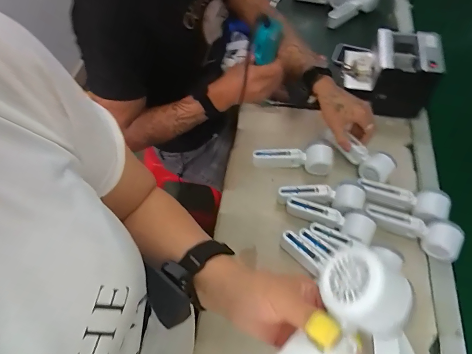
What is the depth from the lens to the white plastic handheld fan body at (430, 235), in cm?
62.7
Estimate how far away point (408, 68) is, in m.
0.692
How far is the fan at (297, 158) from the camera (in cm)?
71.0
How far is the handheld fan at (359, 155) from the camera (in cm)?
70.2
